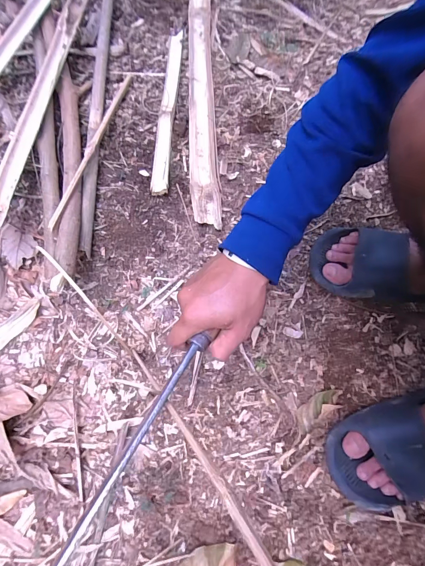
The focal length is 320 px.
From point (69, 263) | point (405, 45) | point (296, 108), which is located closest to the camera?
point (405, 45)

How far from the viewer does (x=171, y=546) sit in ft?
1.43

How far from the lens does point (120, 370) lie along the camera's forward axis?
487mm

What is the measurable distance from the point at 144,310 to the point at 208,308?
220 millimetres

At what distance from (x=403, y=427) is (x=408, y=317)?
0.549 feet

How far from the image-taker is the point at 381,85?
0.810 ft

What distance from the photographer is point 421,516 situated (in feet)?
1.52

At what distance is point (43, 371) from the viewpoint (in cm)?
49.3

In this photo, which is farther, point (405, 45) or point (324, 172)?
point (324, 172)

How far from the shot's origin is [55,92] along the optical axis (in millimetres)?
551

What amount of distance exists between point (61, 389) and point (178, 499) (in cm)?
22.6

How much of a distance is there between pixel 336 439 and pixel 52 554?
40.7 cm

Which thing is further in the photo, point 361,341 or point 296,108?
point 296,108

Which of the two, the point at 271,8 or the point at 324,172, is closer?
the point at 324,172

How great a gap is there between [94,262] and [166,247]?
118mm

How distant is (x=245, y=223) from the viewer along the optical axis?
327 mm

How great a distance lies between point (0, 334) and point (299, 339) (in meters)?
0.47

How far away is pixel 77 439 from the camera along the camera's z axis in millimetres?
467

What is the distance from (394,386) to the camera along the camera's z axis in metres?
0.50

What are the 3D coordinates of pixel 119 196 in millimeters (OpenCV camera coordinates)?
(-158, -150, 529)

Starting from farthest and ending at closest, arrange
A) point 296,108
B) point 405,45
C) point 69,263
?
point 296,108 → point 69,263 → point 405,45

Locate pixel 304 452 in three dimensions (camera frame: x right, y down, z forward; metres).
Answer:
(0.130, 0.239, 0.472)

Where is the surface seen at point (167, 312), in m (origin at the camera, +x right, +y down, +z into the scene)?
(-0.071, 0.044, 0.503)
